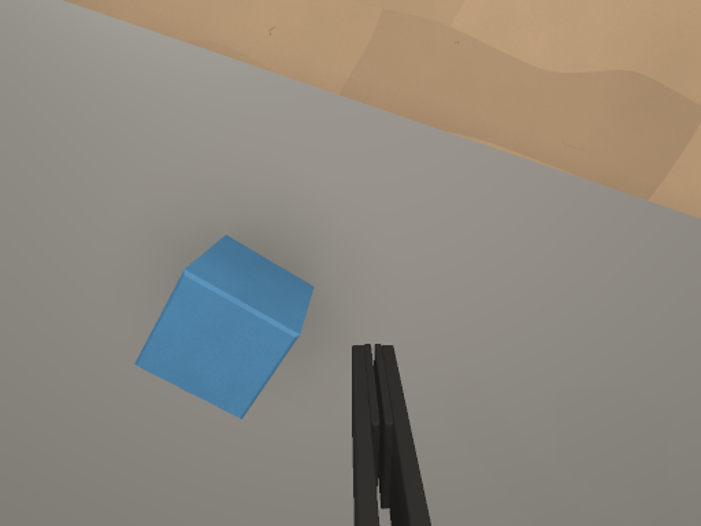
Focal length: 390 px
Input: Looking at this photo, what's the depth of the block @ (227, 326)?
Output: 125 mm.
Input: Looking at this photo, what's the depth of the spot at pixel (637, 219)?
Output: 151 mm.
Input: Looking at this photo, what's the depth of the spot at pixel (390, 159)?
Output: 146 mm.
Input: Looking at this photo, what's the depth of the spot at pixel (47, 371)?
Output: 183 mm.
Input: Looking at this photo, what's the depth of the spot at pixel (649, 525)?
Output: 205 mm.
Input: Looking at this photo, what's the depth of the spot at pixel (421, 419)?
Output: 186 mm.
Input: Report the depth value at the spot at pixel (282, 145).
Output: 145 mm.
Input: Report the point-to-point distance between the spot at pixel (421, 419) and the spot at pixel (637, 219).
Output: 125 mm.
